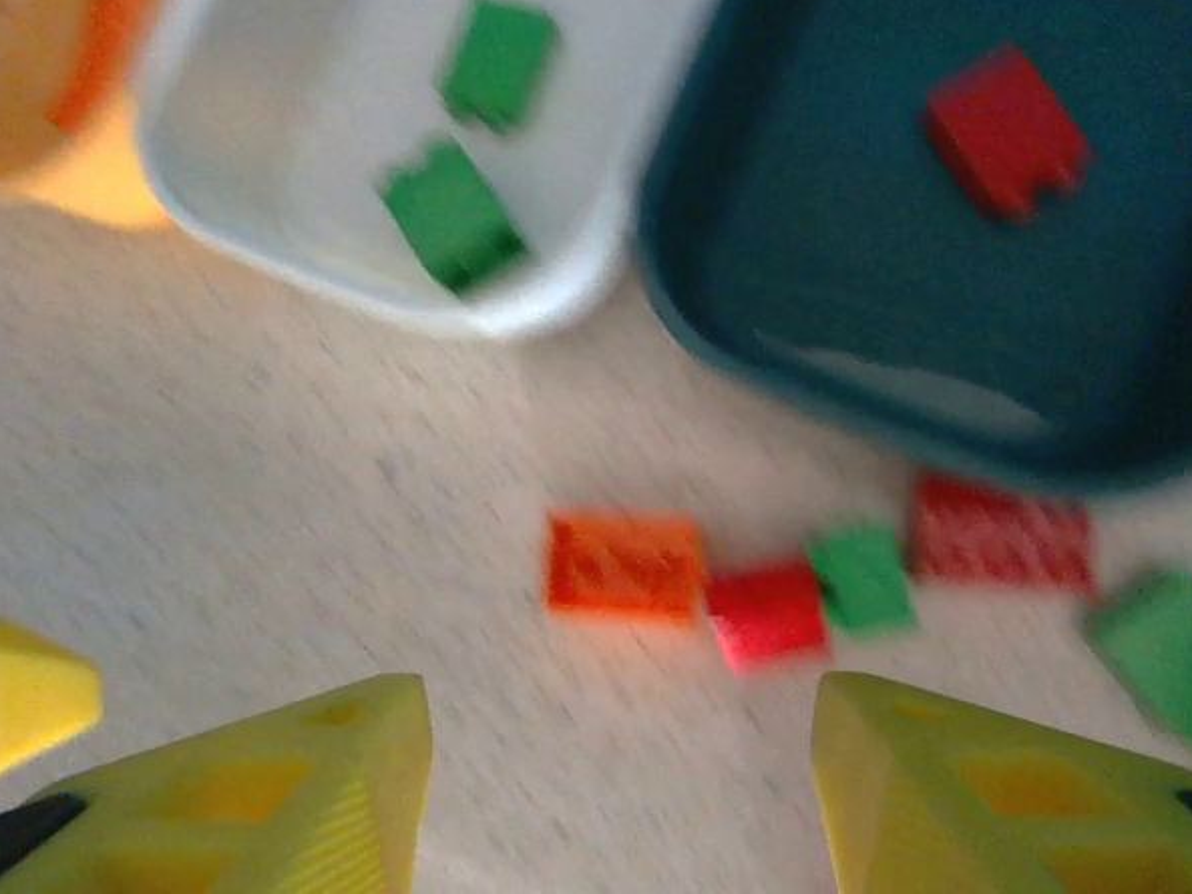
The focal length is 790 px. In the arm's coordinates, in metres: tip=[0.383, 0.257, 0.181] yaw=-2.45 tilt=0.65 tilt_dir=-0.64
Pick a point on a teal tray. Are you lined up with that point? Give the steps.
Teal tray: pixel (1168, 232)
Going straight down, the gripper lands at: (703, 617)
Offset right in the picture ≈ 0.145 m
Offset up in the picture ≈ 0.114 m
Picture right, in the arm's axes = (cos(yaw), sin(yaw)) = (cos(-2.45), sin(-2.45)) = (-0.770, -0.638)
Picture up, in the arm's axes = (-sin(yaw), cos(yaw)) = (0.638, -0.770)
Move = offset right × picture right + offset up × picture up = 0.145 × (-0.770, -0.638) + 0.114 × (0.638, -0.770) = (-0.039, -0.180) m
New position = tip + move = (0.383, 0.257) + (-0.039, -0.180) = (0.344, 0.077) m
Distance to move = √((-0.039)² + (-0.180)²) = 0.184 m
Lined up (within 0.02 m)? 0.184 ≥ 0.02, so no
